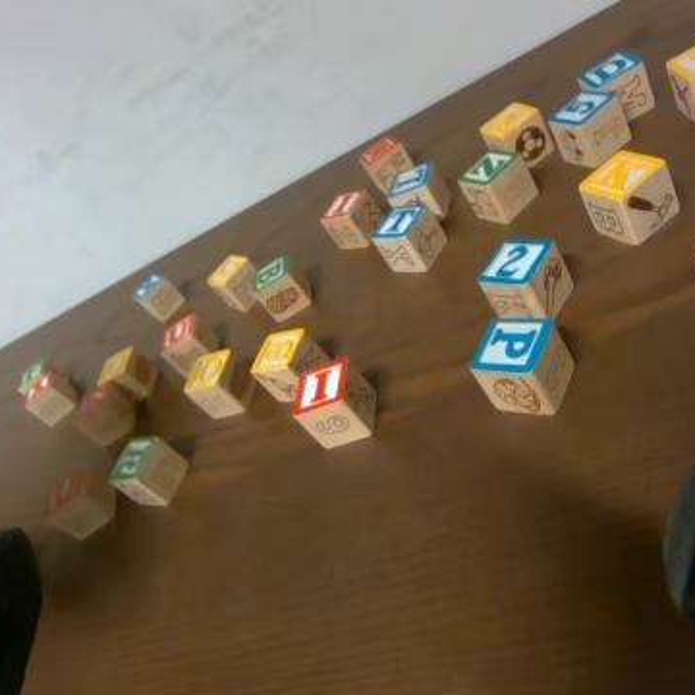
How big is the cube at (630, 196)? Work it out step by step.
Real span: about 4.1 cm
Endpoints: (604, 164), (657, 228)
Span in the image = sqrt((657 - 604)^2 + (228 - 164)^2) = 83 px
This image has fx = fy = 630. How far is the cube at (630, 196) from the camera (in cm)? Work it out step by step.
Depth = focal length * real span / span in the image = 630 * 4.1 / 83 = 31.1 cm
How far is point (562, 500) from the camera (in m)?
0.24
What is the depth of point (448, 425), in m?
0.30
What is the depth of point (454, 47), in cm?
52.3
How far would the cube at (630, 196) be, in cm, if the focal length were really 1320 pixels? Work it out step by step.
Depth = focal length * real span / span in the image = 1320 * 4.1 / 83 = 65.2 cm
